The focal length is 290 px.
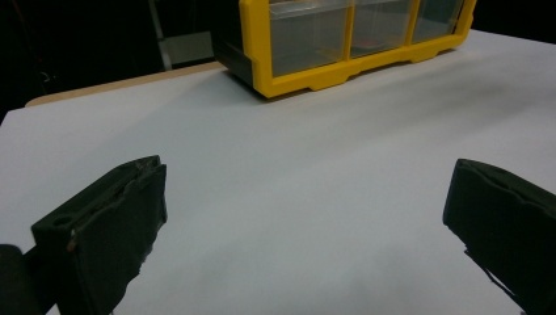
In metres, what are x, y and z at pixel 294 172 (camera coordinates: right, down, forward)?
(0.013, 0.012, 0.235)

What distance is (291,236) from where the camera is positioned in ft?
0.598

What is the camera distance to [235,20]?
314 millimetres

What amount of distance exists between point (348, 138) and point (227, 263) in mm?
165

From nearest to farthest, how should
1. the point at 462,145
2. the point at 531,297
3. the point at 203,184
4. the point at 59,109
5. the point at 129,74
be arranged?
the point at 531,297 < the point at 203,184 < the point at 462,145 < the point at 59,109 < the point at 129,74

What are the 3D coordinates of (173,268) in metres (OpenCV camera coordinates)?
(-0.061, 0.065, 0.166)

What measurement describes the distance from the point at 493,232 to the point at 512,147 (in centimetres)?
23.8

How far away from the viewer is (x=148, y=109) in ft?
1.104

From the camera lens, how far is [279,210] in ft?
0.660

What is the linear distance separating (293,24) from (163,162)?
0.202 metres

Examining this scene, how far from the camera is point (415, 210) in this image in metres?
0.197

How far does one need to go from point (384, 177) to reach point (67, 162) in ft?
0.907

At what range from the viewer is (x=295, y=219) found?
193 mm

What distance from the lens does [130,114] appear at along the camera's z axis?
0.327 metres

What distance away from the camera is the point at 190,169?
0.241 m

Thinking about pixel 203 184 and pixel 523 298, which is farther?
pixel 203 184

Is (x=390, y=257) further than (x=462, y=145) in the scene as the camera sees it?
No

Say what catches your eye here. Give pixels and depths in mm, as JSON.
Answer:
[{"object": "organizer", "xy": [315, 40], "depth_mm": 341}]
